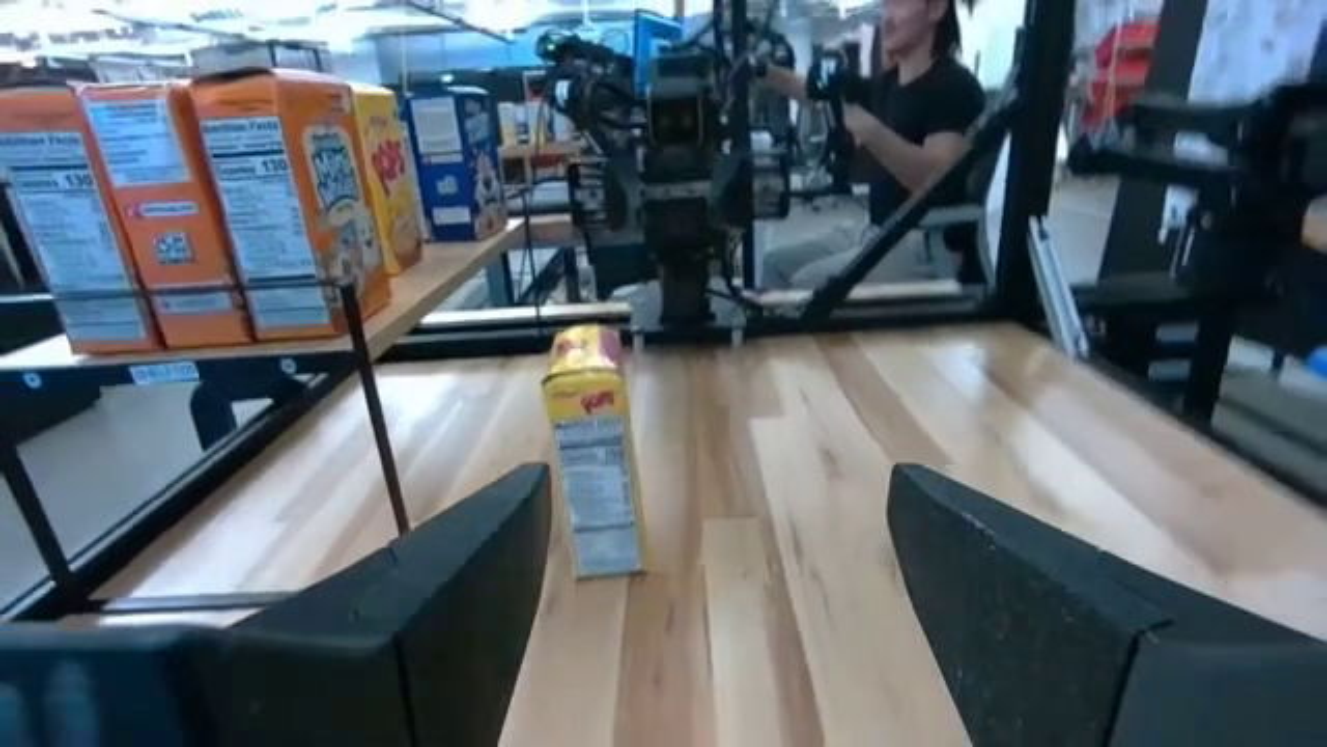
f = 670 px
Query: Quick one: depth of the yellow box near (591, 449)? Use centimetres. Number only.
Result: 34.7
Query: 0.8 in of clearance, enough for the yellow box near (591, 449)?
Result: no
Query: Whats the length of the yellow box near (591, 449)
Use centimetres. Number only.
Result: 14.1
